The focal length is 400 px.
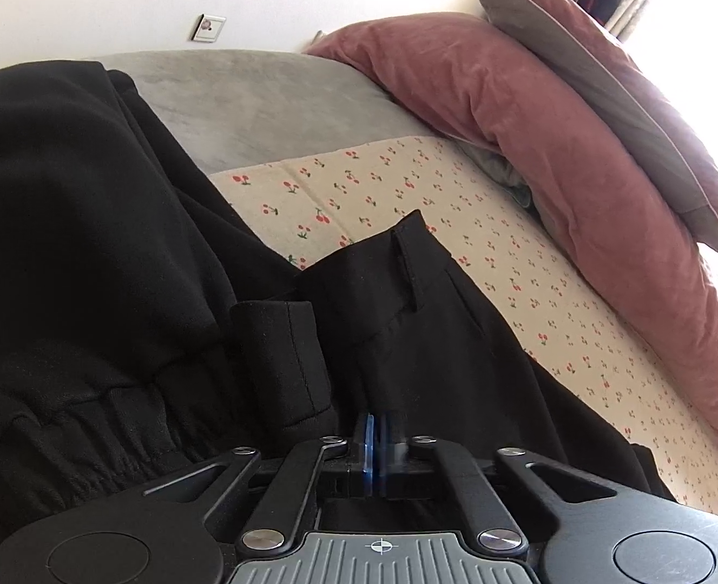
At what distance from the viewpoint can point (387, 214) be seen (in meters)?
0.363

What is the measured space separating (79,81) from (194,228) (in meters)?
0.148

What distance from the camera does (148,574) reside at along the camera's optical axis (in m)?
0.045

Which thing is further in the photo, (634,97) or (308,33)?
(308,33)

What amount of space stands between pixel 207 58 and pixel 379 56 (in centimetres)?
28.7

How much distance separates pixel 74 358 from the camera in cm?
10.6

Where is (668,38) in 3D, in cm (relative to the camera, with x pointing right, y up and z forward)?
(162.0, 143.4, 137.5)

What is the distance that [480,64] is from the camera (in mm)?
504

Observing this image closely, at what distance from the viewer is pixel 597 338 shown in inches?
16.80

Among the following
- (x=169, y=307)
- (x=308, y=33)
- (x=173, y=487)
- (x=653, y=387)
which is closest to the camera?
(x=173, y=487)

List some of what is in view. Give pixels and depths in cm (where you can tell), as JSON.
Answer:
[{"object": "bed", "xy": [491, 231], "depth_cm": 44.0}, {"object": "black pants", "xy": [437, 339]}]

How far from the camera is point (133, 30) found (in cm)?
74.3

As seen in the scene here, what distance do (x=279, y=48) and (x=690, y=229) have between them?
1.248 metres

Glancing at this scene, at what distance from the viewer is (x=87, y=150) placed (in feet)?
0.484

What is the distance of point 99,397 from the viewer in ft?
0.345

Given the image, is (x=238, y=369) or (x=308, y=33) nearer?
(x=238, y=369)

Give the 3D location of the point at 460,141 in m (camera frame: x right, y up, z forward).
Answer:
(0.155, 0.237, 0.588)

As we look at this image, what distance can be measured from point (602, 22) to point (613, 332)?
1.982 m
